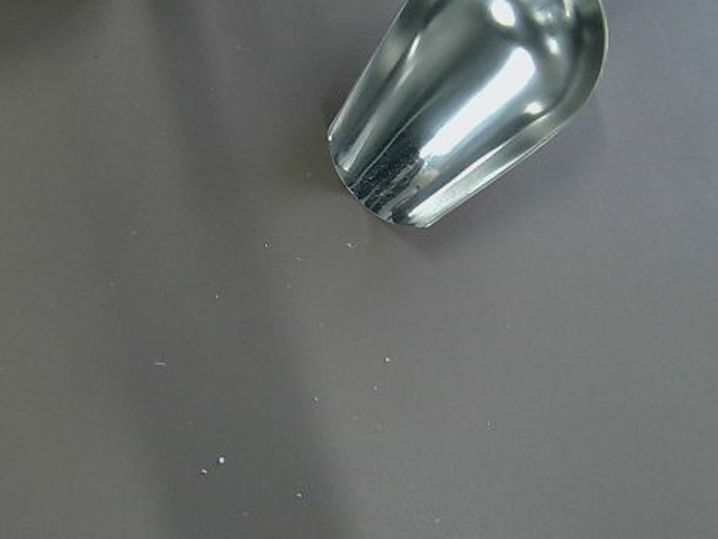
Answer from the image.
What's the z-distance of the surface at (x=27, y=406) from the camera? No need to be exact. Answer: 384 mm
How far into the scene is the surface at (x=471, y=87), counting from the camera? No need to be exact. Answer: 344 mm
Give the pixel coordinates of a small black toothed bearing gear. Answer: I can't answer that: there isn't a small black toothed bearing gear in the photo.
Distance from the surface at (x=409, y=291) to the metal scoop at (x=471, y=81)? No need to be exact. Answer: 111 mm
